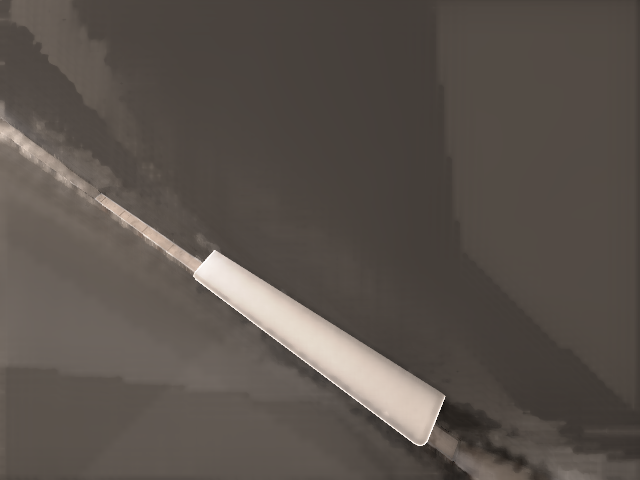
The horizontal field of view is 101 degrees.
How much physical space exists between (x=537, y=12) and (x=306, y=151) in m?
0.08

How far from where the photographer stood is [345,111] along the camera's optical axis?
82 millimetres

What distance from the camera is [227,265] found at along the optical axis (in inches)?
23.98

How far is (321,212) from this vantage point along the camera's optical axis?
5.79 inches

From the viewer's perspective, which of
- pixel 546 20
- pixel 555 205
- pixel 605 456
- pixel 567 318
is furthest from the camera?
pixel 605 456

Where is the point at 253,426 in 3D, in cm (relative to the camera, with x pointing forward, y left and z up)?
(5.2, 1.3, -3.7)

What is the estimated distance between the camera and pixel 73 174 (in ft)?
7.16

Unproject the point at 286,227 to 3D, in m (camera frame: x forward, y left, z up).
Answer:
(0.202, 0.026, 0.010)

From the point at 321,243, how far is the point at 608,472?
0.32m

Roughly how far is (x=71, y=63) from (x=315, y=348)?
17.98 inches

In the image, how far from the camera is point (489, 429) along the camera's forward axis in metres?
0.41

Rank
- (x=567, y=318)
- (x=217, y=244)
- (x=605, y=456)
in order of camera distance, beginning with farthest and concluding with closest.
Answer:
(x=217, y=244)
(x=605, y=456)
(x=567, y=318)

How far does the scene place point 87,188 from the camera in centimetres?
229.4

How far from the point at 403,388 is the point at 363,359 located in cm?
7.2

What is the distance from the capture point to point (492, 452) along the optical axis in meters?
0.67

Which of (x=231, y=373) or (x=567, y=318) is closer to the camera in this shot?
(x=231, y=373)

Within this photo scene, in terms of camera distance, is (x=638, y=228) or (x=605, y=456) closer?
(x=638, y=228)

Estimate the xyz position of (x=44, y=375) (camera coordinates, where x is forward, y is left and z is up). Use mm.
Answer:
(28, 29, -14)

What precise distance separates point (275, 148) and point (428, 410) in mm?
435

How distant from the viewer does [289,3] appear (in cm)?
6.5

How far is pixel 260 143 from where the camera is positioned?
12.6 cm

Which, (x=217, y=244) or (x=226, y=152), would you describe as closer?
(x=226, y=152)

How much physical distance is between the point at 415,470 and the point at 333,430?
8.6cm
